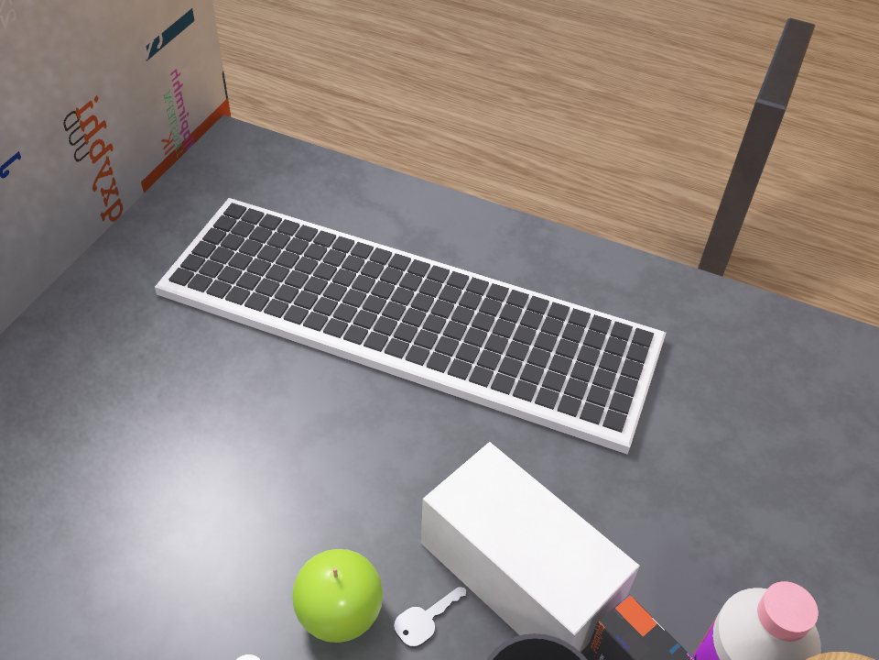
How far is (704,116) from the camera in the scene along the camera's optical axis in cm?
231.2

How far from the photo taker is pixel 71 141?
0.807m

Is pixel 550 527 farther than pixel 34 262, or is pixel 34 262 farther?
pixel 34 262

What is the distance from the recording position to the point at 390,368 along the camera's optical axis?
0.785 meters

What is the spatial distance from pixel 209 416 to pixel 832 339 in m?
0.546

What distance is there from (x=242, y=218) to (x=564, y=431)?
367 millimetres

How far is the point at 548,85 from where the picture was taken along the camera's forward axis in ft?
7.790

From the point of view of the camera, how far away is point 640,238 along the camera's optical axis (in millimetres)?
2018

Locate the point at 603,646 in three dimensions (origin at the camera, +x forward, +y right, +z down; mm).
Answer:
(594, 104, 200)

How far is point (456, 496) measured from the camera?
0.643m

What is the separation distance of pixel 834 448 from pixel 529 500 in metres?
0.284

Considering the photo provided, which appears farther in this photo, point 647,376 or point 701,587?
point 647,376

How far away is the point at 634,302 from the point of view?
858 millimetres

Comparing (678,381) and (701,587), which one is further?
(678,381)

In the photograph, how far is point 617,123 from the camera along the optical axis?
228.2 centimetres

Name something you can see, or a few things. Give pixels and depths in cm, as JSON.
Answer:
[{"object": "key", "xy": [423, 620], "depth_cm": 64.9}, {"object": "bottle", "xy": [764, 626], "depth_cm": 53.3}]

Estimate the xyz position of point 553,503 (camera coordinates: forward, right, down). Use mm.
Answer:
(642, 78, 119)

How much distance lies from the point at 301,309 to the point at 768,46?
83.67 inches
